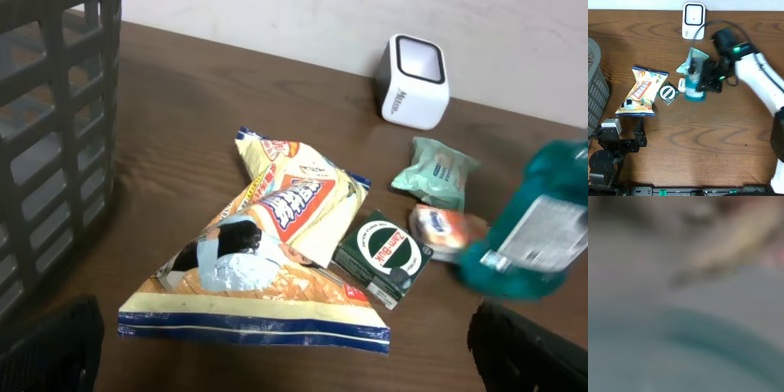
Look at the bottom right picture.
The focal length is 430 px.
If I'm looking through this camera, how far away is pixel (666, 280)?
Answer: 0.199 m.
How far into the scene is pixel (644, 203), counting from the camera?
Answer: 0.210 m.
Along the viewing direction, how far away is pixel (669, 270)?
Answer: 0.201 m.
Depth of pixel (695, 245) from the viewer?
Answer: 0.205 m.
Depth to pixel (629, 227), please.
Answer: 0.208 m.
